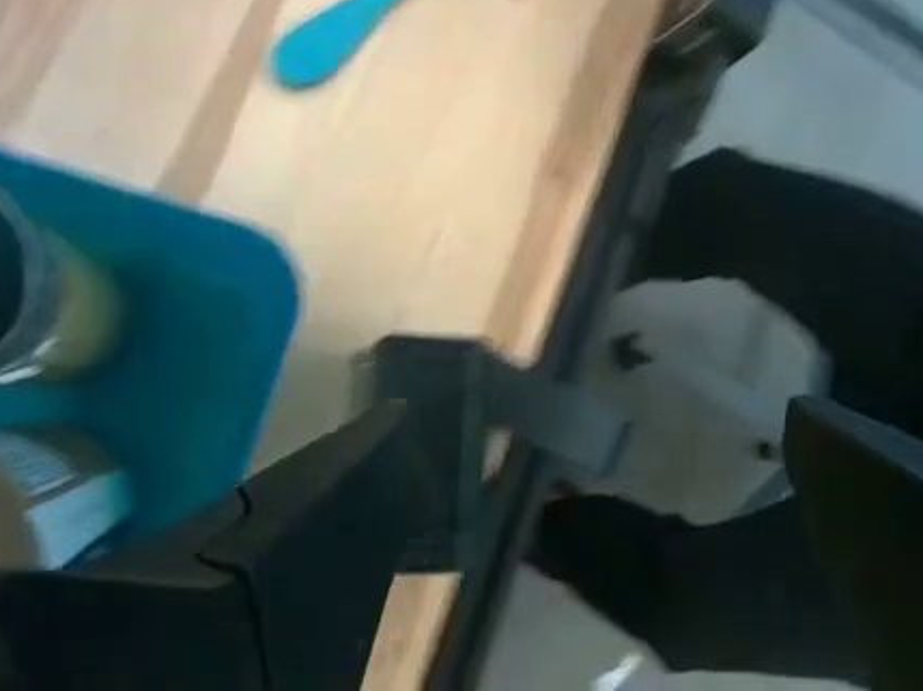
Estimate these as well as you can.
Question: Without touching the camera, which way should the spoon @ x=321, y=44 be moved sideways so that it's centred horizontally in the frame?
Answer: right

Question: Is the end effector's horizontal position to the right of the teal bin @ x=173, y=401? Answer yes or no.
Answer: yes

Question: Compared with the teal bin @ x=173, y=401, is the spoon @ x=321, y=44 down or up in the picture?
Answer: up

